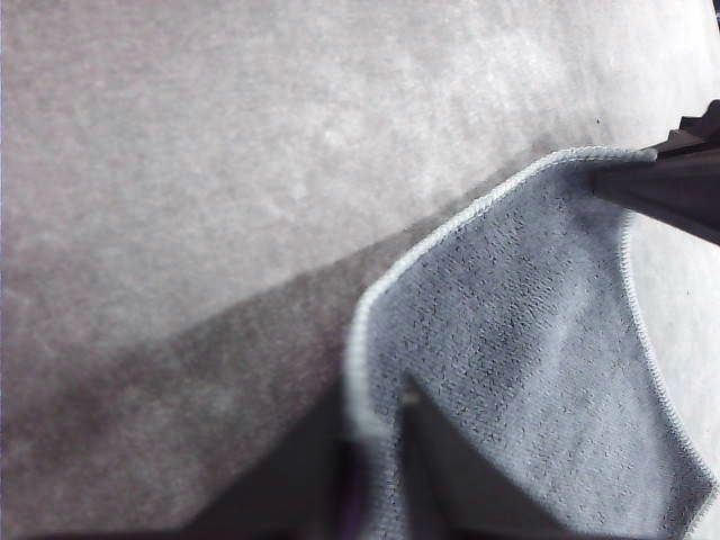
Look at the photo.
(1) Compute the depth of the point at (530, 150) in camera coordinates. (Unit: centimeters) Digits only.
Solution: 24.5
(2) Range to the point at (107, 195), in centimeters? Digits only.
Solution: 11.1
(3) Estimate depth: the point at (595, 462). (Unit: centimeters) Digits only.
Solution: 23.6
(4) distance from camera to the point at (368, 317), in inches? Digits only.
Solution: 6.1
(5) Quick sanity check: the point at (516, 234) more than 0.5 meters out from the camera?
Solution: Nope
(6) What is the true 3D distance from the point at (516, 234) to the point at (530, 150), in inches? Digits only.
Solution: 2.2
